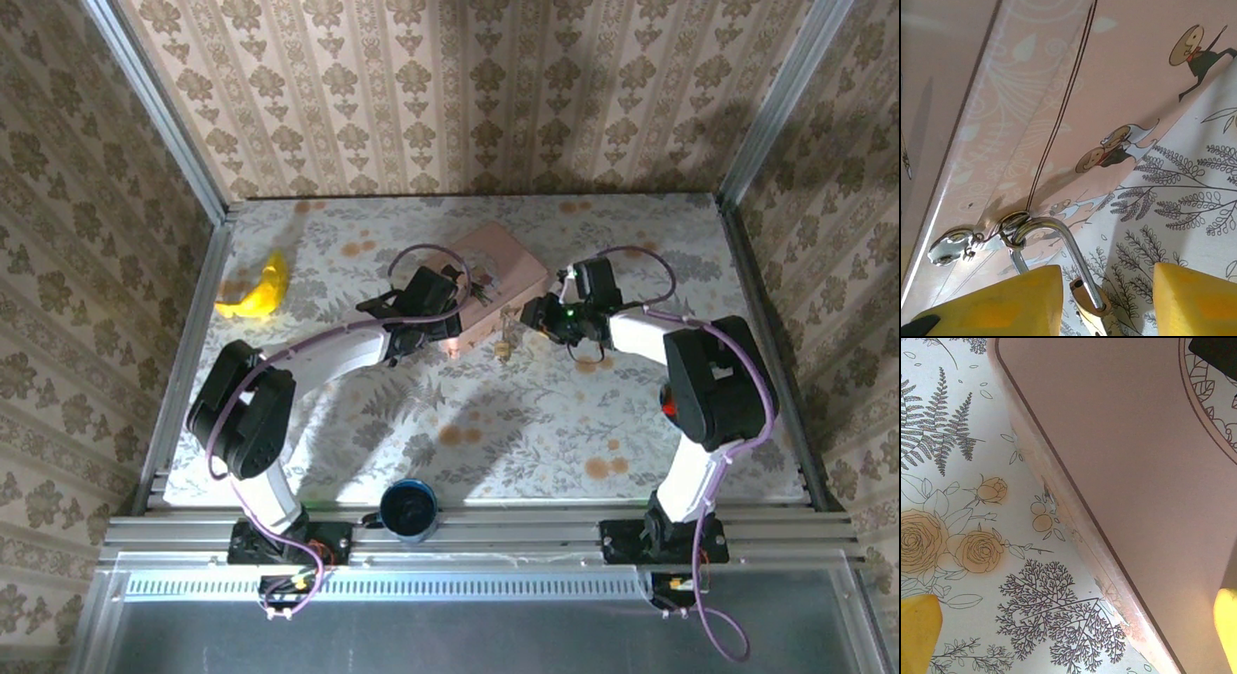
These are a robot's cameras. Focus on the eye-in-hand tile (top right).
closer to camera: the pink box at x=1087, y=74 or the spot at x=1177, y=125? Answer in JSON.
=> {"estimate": "pink box at x=1087, y=74"}
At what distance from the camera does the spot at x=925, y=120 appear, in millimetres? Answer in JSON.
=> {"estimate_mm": 86}
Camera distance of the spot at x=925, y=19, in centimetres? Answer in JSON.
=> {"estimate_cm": 7.9}
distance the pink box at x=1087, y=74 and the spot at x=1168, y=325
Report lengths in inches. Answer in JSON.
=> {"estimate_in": 2.5}
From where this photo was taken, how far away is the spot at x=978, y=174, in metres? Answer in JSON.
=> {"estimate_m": 0.083}
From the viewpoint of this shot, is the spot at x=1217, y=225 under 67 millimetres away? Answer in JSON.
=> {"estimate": false}
